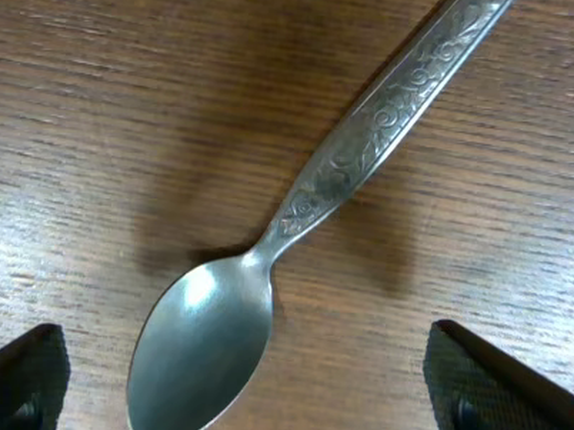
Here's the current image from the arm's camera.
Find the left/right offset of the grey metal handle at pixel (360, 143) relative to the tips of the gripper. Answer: Right by 23 millimeters
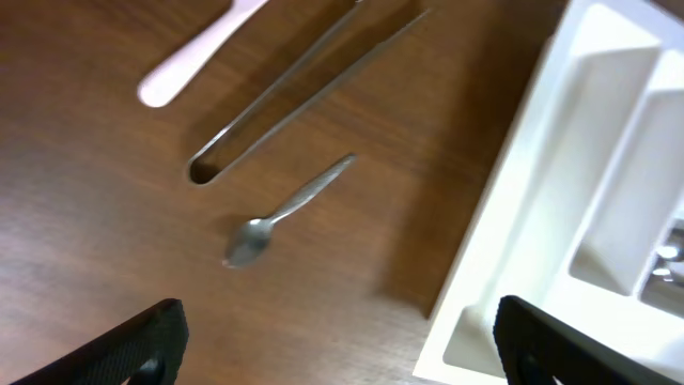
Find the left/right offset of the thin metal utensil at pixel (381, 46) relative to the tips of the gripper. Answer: Right by 31 millimeters
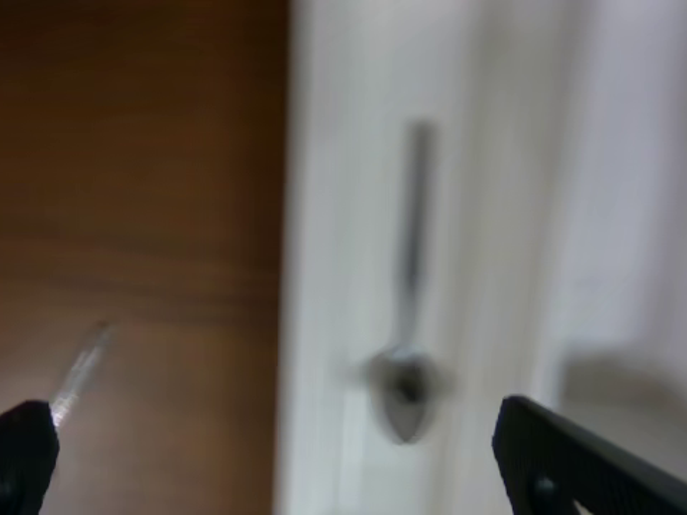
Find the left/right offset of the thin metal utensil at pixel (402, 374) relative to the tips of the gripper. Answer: Right by 60 millimeters
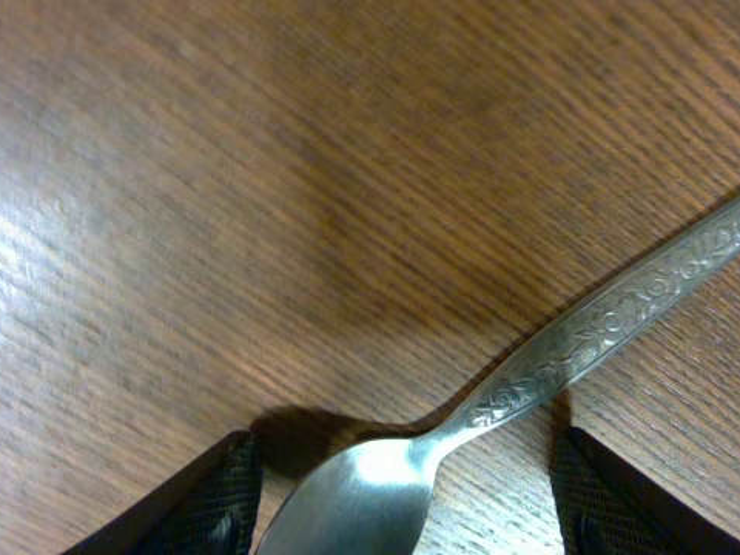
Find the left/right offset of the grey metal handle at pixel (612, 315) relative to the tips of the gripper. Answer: Right by 37 millimeters
